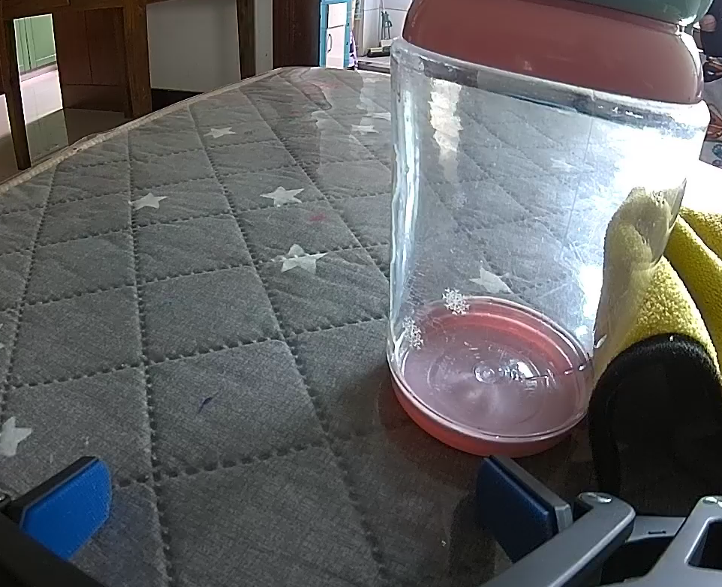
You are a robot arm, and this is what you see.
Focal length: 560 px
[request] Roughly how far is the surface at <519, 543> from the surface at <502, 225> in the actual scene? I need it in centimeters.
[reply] approximately 7.1 cm
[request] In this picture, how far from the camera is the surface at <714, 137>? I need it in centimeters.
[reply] approximately 146.6 cm
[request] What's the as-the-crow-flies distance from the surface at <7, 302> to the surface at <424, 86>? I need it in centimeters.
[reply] approximately 20.1 cm
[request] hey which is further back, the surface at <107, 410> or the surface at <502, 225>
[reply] the surface at <107, 410>
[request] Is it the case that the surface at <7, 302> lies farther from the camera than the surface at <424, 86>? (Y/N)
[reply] Y
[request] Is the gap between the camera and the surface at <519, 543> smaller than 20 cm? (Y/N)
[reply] Y
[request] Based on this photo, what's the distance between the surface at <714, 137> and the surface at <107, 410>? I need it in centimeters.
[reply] approximately 185.4 cm
